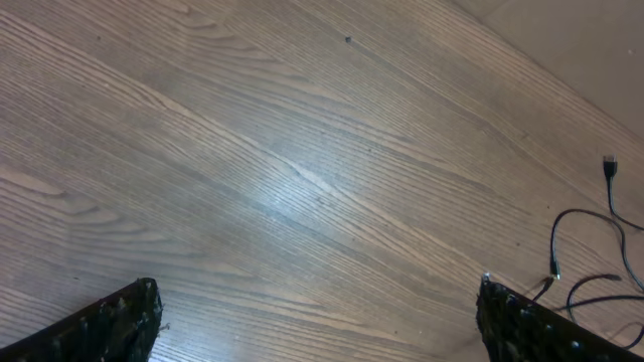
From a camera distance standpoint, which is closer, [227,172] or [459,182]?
[227,172]

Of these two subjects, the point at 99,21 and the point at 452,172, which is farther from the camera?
the point at 452,172

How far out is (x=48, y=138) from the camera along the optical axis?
1.283ft

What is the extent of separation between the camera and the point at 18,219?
37.9 centimetres

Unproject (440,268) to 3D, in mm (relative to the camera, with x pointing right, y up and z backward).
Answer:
(185, -140, -518)

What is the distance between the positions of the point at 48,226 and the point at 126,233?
8.4 centimetres

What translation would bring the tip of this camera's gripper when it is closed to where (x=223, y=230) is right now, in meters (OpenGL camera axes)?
(-0.132, -0.033, -0.342)

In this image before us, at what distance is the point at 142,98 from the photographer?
1.378 ft

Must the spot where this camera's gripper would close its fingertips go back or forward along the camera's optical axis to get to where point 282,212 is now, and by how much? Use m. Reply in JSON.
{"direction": "forward", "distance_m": 0.363}

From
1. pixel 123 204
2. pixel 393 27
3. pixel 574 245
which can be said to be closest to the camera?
pixel 123 204

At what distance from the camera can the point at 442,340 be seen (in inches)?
20.16

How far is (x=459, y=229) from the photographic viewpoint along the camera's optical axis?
1.742 feet

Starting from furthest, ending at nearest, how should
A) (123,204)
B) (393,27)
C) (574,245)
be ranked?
(574,245)
(393,27)
(123,204)

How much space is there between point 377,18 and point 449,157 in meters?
0.249

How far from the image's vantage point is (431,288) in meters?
0.512

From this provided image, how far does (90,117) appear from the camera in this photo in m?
0.404

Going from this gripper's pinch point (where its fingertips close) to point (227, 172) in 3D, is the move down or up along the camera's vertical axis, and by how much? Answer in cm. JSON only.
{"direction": "up", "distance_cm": 4.6}

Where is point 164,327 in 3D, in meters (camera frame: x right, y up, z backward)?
(-0.202, -0.186, -0.412)

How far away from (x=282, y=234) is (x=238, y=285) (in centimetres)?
8.8

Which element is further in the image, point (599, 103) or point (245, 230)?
point (599, 103)

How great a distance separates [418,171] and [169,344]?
1.392 feet

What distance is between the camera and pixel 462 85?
1.798ft

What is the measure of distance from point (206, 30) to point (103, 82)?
0.488ft

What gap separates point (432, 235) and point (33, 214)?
0.534 meters

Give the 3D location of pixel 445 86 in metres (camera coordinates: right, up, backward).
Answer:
(0.201, 0.156, -0.539)

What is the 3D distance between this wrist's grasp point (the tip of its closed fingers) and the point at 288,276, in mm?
377

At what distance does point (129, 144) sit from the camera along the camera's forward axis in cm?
41.3
